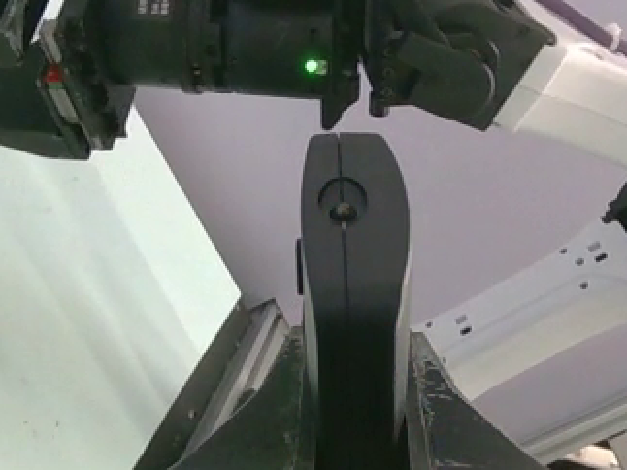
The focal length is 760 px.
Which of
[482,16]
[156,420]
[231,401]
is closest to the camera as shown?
[482,16]

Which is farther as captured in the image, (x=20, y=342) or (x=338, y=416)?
(x=20, y=342)

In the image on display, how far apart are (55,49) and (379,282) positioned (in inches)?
10.75

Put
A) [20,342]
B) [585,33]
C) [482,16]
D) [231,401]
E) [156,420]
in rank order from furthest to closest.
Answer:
1. [231,401]
2. [156,420]
3. [20,342]
4. [585,33]
5. [482,16]

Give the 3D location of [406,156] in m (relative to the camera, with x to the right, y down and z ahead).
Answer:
(0.103, -0.086, 0.826)

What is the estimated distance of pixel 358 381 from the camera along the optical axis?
85 mm

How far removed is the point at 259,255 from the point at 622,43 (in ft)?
1.79

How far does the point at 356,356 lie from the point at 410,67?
27.1cm

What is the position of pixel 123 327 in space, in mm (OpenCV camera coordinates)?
(-133, 65, 546)

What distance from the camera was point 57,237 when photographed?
0.52 m

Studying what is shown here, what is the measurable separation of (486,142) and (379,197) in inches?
29.56

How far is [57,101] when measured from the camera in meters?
0.35

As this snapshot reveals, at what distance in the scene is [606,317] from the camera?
496 millimetres

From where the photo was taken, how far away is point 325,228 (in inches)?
3.49

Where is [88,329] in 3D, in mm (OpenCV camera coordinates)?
(-144, 61, 502)

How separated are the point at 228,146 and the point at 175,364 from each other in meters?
0.32

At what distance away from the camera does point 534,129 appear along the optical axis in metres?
0.38

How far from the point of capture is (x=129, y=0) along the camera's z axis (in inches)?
13.22

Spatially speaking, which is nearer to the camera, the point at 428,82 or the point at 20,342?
the point at 428,82

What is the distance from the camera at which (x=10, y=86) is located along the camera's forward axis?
14.74 inches

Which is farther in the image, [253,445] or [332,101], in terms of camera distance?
[332,101]

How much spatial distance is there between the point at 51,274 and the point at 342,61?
0.828 ft

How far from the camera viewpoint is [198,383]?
61.8 centimetres
